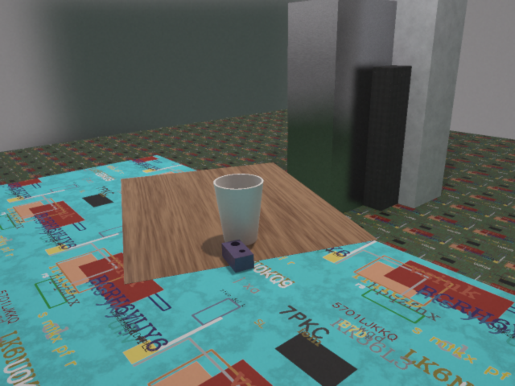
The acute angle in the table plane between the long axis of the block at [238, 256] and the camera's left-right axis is 65°.
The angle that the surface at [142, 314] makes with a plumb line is 90°.
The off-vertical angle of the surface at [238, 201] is 7°.
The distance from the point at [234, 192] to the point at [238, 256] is 4.4 inches.
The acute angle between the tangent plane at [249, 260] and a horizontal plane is 90°.
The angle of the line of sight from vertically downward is 70°.
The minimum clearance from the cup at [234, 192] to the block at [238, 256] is 0.8 inches.
